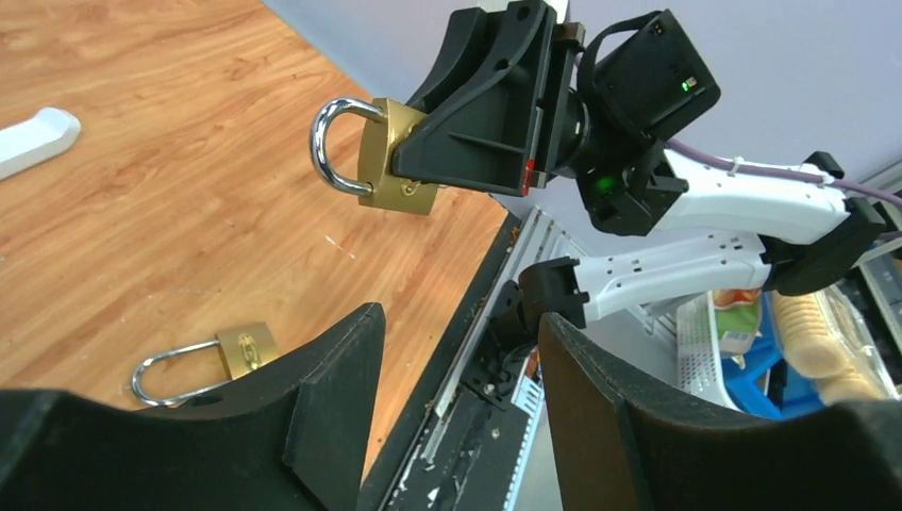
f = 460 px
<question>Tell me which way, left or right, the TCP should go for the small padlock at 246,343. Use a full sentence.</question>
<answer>The small padlock at 246,343 lies to the gripper's left.</answer>
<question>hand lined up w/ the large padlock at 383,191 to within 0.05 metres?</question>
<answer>Yes.</answer>
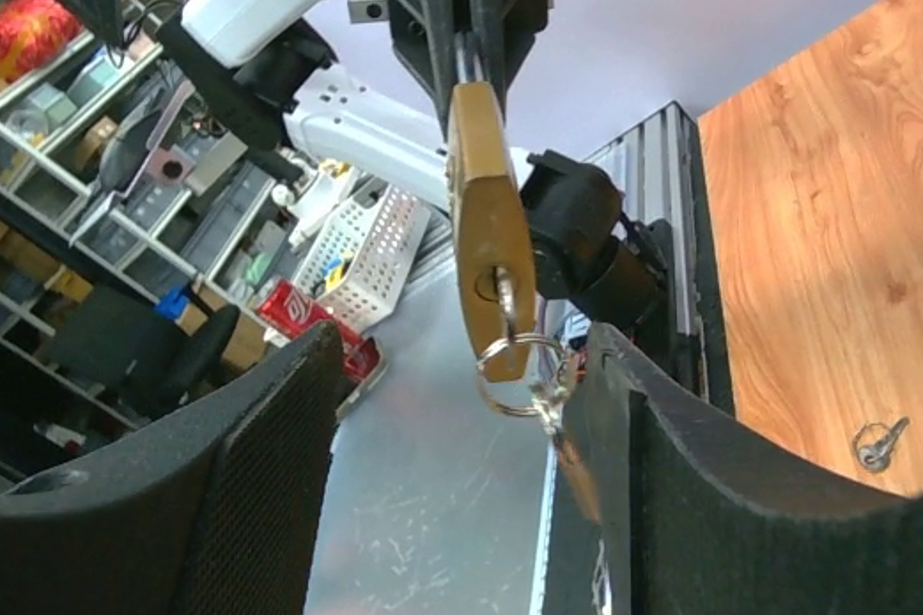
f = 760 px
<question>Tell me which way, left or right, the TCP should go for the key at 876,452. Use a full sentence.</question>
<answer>The key at 876,452 lies to the gripper's right.</answer>
